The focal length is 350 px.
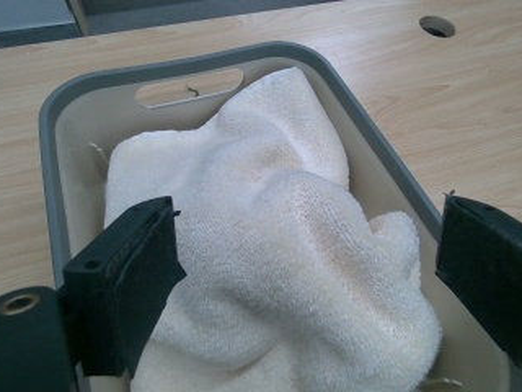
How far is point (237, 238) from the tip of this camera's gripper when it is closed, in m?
0.046

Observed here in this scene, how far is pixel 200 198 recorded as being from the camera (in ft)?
0.559

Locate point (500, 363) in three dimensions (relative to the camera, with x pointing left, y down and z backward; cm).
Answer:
(-11.6, 8.2, -16.8)

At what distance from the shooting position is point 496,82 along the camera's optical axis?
405 millimetres

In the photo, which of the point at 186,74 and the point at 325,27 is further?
the point at 325,27

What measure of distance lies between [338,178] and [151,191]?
0.395 ft

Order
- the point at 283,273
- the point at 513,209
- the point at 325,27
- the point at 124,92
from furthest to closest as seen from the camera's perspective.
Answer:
the point at 325,27, the point at 513,209, the point at 124,92, the point at 283,273

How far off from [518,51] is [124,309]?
55.9cm

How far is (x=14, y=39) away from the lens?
120.8 centimetres

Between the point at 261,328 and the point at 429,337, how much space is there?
0.072 metres

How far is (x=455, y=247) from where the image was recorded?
0.287 ft

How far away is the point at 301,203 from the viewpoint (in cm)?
16.5

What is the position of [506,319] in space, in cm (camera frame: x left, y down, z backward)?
(-5.1, 2.6, -7.2)

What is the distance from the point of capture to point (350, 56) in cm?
40.8

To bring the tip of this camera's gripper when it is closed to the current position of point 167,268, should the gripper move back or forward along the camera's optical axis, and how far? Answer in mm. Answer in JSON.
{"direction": "back", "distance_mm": 22}

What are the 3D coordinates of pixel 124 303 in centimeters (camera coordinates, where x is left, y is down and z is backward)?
(2.6, 2.1, -6.9)

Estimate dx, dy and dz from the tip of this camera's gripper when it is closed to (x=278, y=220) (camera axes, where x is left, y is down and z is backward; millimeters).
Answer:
(6, 4, -43)

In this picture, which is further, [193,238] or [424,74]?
[424,74]

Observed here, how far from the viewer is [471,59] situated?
42.5 centimetres

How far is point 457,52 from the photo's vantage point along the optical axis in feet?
1.409

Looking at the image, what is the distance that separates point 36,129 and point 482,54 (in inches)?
19.86

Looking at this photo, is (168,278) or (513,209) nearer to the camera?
(168,278)

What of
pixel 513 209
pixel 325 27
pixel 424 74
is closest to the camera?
pixel 513 209

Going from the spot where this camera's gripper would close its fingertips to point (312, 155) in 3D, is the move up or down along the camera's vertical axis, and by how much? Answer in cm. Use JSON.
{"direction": "up", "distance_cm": 3.4}

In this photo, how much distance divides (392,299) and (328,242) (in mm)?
35

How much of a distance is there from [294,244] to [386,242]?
1.57 inches

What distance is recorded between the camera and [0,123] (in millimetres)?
317
